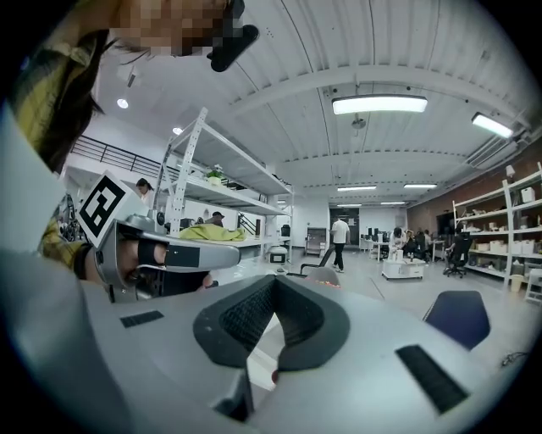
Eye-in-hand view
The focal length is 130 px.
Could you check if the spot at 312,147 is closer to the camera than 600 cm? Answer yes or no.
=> yes
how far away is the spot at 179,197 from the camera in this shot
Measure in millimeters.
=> 677 mm
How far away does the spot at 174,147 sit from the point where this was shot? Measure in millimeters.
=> 1016 mm
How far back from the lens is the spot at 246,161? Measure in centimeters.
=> 135.2 cm
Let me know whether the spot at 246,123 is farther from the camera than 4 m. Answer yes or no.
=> no
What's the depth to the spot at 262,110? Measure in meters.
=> 1.748 m
